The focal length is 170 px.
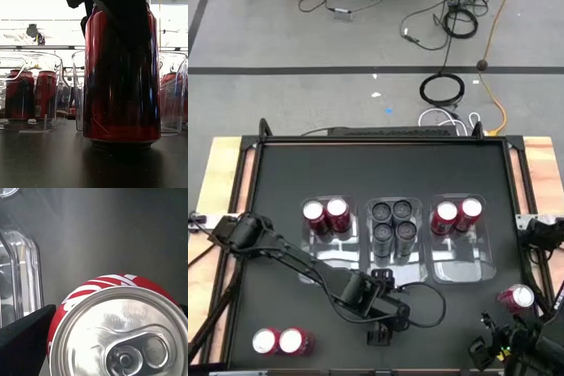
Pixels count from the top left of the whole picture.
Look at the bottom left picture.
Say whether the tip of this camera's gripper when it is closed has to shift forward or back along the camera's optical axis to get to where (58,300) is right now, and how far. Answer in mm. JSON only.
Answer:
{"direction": "forward", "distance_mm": 73}

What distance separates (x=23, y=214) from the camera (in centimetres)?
18.9

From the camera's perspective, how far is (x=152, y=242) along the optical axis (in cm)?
18.2

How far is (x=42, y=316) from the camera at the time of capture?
89 millimetres

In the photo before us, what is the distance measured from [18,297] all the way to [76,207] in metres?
0.117

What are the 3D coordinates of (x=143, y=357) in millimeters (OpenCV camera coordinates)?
(19, 29, 63)

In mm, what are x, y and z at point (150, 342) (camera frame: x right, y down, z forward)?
(22, 23, 64)

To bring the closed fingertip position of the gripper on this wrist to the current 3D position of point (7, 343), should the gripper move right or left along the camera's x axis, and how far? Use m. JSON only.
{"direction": "left", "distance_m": 0.046}

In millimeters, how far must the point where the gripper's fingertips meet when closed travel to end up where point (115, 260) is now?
86

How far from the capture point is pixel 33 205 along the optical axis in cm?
19.0

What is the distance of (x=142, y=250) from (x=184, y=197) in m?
0.078

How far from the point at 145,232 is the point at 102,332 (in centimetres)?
14.9

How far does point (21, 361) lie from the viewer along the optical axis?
7.1 cm

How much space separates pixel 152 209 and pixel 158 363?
0.558 ft

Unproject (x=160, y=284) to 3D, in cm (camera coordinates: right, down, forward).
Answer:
(7.2, 0.3, 17.9)

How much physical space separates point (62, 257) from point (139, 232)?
3.48 inches

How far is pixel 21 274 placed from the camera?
0.185m

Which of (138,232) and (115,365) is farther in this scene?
(138,232)

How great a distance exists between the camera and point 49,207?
18.9cm

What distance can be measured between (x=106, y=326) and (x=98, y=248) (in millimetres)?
130

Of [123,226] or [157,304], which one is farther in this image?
[123,226]

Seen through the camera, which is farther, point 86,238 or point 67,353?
point 86,238

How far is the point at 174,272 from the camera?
18.0 cm

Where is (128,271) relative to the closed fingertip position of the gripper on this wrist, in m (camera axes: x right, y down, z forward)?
(0.023, -0.032, 0.073)

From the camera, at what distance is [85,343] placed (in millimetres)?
66
